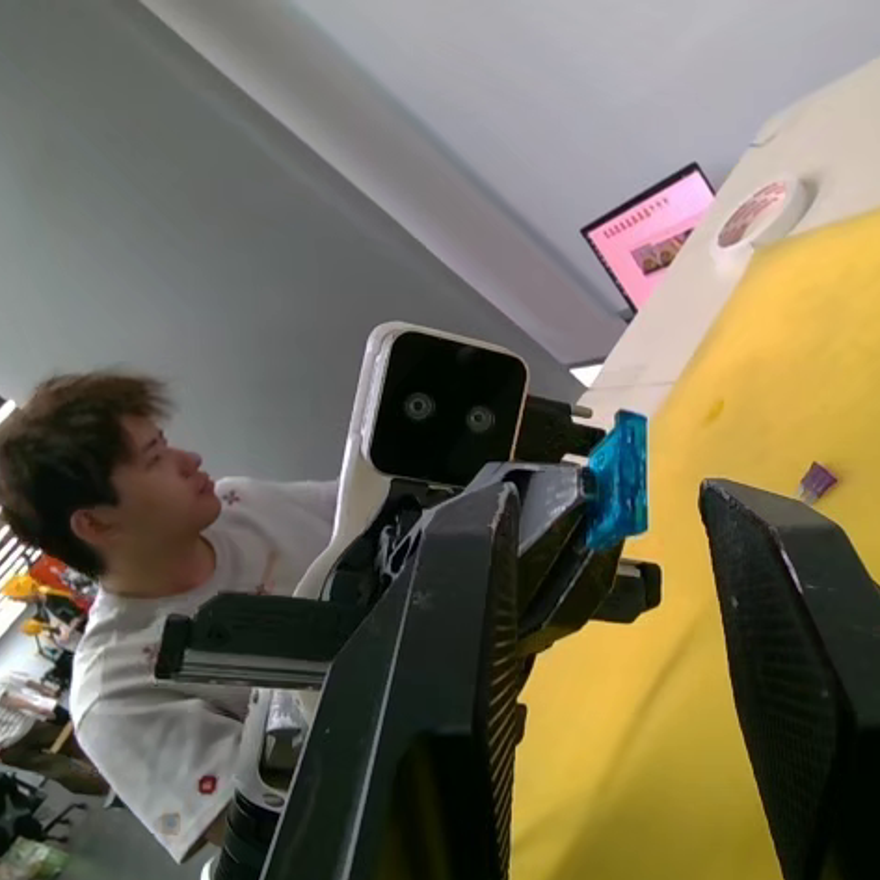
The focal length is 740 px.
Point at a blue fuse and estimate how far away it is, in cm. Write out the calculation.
Position in the image: (616, 510)
Edge pixels: (616, 415), (616, 544)
Size in the image = 544 - 415 = 129 px
Real size: about 1.8 cm
Depth = focal length * real size / size in the image = 740 * 1.8 / 129 = 10.3 cm
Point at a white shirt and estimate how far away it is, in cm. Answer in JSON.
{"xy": [162, 739], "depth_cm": 79.4}
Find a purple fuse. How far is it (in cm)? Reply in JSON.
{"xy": [815, 482], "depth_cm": 35.9}
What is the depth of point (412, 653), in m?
0.064
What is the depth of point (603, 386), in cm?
76.7
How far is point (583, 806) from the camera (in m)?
0.346
